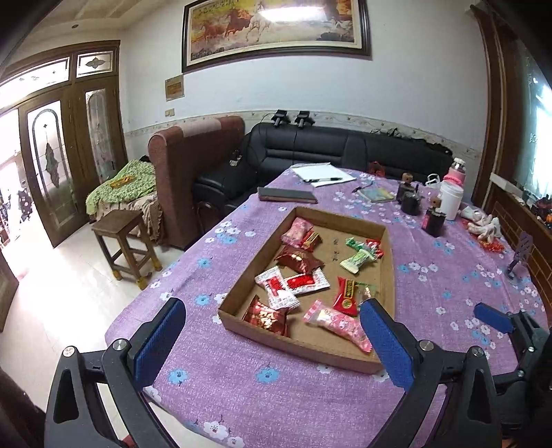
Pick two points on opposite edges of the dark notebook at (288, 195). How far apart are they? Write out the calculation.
Physical size: about 16.2 cm
Edge pixels: (257, 193), (316, 197)
Size in the image = sqrt((316 - 257)^2 + (197 - 193)^2) = 59 px
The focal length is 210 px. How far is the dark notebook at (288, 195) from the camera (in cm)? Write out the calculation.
Distance = focal length * physical size / size in the image = 210 * 16.2 / 59 = 57.7 cm
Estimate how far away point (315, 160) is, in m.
1.53
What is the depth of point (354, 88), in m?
1.35
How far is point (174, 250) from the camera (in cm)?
158.3
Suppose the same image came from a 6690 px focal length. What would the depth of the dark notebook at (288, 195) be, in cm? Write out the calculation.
Distance = focal length * physical size / size in the image = 6690 * 16.2 / 59 = 1836.9 cm
